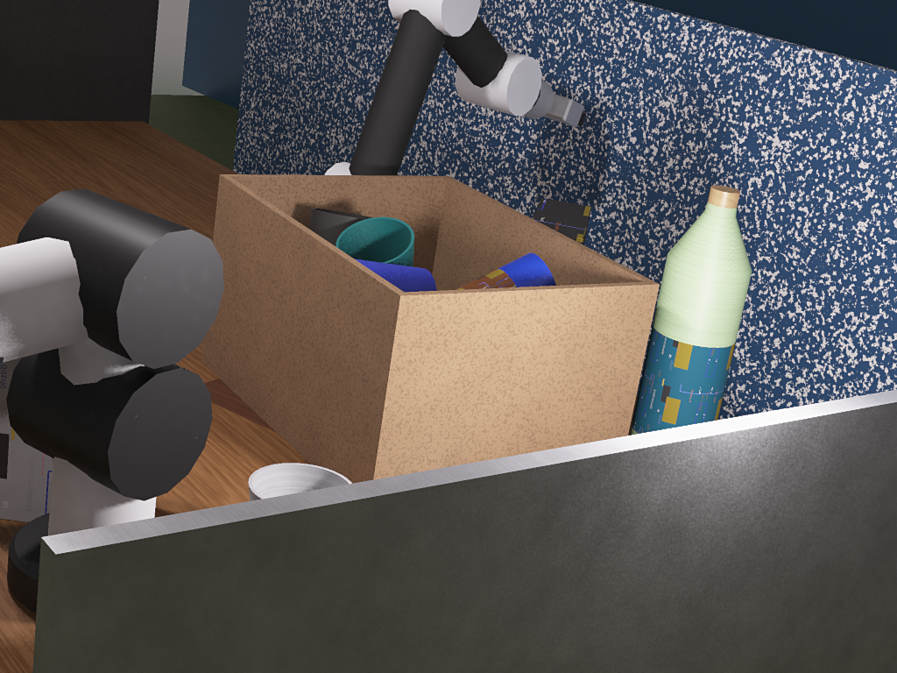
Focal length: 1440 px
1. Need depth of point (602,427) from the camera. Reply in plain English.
The camera is 1.46 m from point (602,427).
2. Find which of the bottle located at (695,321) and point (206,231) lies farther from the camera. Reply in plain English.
Point (206,231), by depth.
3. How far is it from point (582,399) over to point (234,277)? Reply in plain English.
They're about 0.41 m apart.
